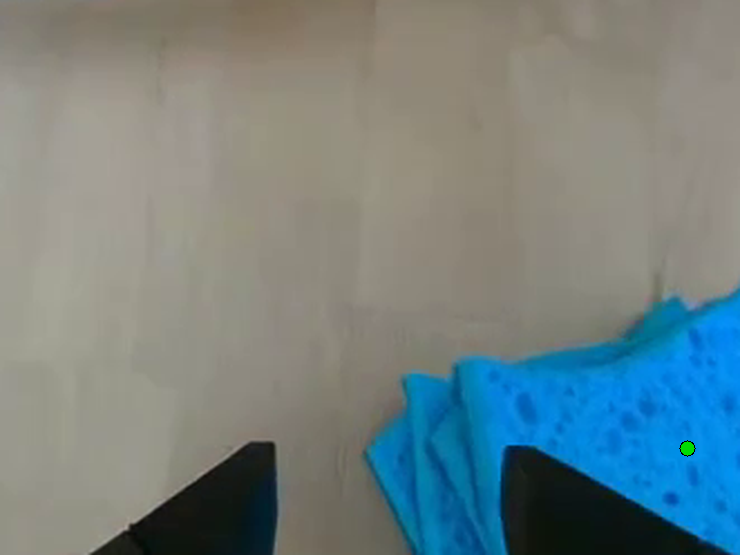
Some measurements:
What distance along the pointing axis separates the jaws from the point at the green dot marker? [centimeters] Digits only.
3.1
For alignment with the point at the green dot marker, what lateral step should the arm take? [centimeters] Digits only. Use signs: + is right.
6.4
